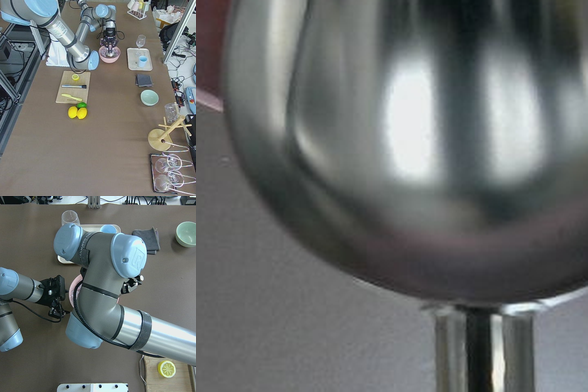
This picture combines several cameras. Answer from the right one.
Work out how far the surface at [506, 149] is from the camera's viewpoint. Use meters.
0.106 meters
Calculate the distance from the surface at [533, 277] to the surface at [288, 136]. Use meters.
0.041 meters
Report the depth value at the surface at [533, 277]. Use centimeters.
11.0 centimeters
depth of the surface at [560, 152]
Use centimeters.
10.7 centimeters
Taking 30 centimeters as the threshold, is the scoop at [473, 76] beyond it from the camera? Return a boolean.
False
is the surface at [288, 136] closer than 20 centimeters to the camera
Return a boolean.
True
